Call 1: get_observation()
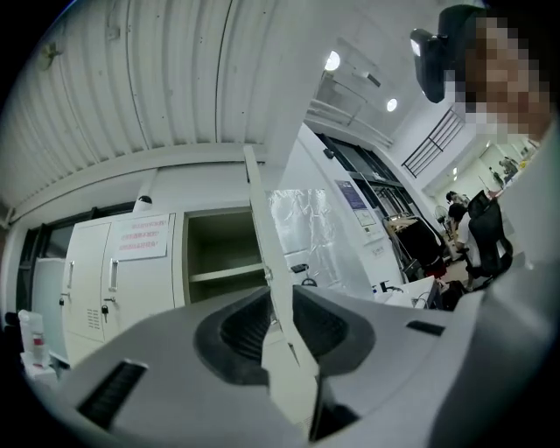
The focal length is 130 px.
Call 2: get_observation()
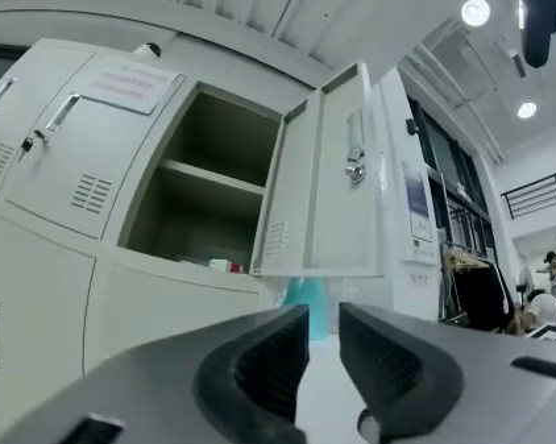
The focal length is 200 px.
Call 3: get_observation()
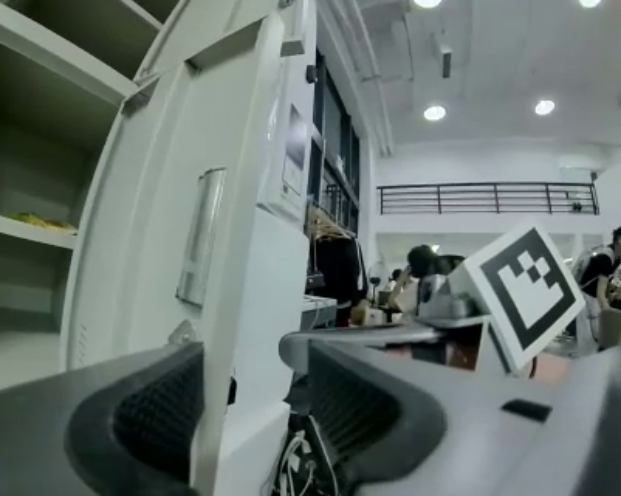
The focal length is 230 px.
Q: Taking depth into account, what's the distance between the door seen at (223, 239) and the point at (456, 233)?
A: Around 6698 millimeters.
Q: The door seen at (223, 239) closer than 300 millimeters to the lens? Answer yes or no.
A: yes
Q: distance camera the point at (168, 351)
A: Estimated at 71 millimeters.
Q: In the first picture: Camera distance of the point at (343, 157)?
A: Estimated at 2811 millimeters.
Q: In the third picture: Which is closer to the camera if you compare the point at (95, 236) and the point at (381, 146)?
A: It looks like the point at (95, 236) is nearer.
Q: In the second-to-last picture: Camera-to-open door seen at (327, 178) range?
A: It's roughly 299 millimeters from the lens.
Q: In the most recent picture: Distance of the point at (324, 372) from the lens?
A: Somewhere near 87 millimeters.
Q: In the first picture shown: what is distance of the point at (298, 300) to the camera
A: Around 96 millimeters.
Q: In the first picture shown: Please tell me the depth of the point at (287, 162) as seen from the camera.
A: Somewhere near 1382 millimeters.
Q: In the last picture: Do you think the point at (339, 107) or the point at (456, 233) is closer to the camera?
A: The point at (339, 107) is the nearer one.
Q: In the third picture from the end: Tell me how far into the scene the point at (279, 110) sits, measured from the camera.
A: 894 millimeters.
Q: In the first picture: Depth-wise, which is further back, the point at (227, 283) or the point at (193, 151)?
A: the point at (193, 151)
